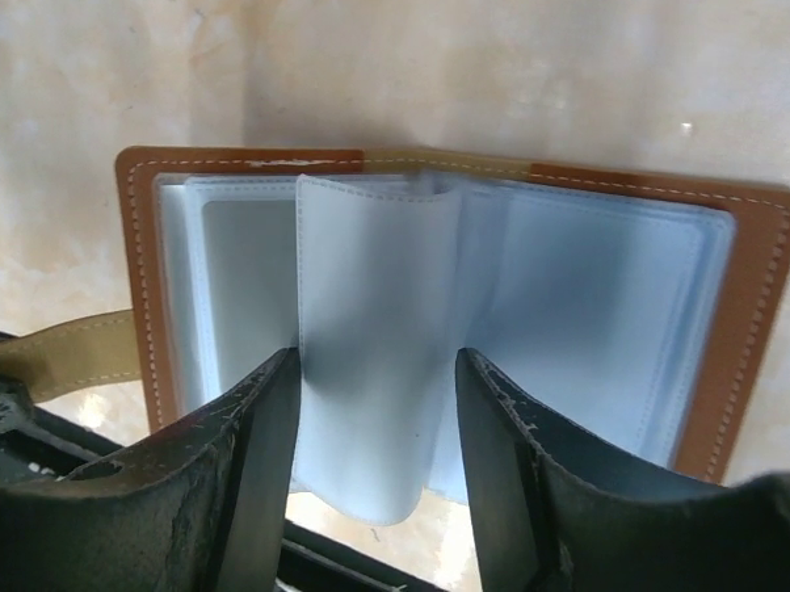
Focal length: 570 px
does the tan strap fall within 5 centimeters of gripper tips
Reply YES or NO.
NO

